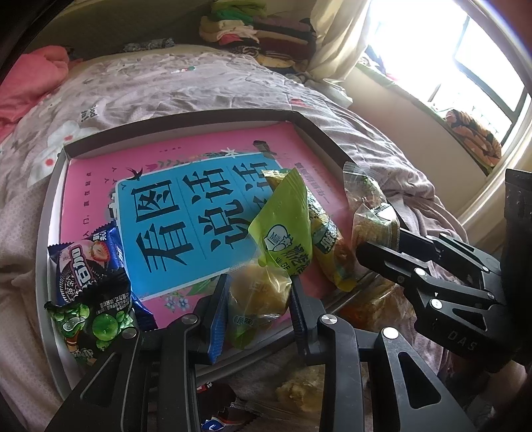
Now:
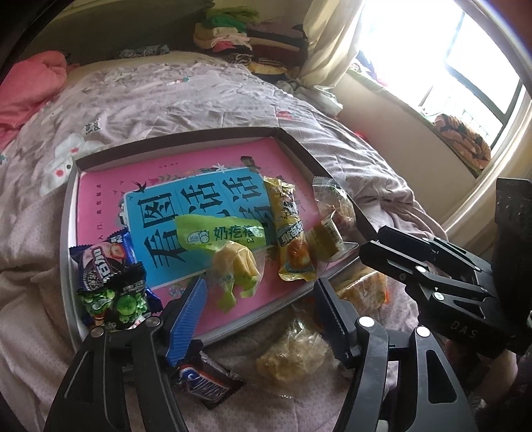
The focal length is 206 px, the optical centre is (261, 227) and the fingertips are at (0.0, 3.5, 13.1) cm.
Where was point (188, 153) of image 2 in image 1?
[192, 137]
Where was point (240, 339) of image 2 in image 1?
[259, 365]
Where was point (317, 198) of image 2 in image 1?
[347, 188]
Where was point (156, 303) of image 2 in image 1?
[148, 319]
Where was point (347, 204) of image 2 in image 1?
[381, 197]
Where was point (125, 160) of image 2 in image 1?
[119, 144]
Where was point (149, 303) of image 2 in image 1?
[138, 321]
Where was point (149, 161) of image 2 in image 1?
[147, 145]
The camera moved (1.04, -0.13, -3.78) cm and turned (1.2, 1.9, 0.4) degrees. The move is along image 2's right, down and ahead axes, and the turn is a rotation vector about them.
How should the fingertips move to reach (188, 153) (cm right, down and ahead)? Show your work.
Same point in image 1: (192, 137)
Lens distortion: too large to triangulate
Estimated depth: about 24.7 cm
Right of the camera: about -9.7 cm
Down from the camera: about -9.8 cm
From the fingertips = (right, down, depth) - fingertips = (-9.7, -9.8, 24.7) - (0.0, 3.5, 13.1) = (-9.7, -13.3, 11.6) cm
Between the fingers? no
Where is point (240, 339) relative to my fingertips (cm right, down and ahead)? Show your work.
Same point in image 1: (259, 365)
Lens distortion: too large to triangulate
Estimated depth: about 13.9 cm
Right of the camera: about -1.6 cm
Down from the camera: about 8.4 cm
From the fingertips = (right, down, depth) - fingertips = (-1.6, 8.4, 13.9) - (0.0, 3.5, 13.1) = (-1.6, 4.9, 0.8) cm
Between the fingers? no
